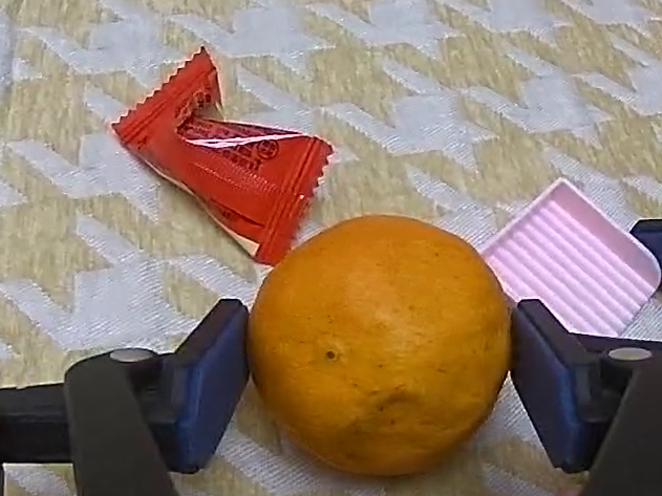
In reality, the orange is 0.048 metres wide.
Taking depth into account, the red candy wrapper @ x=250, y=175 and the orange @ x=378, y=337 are 0.074 metres apart.
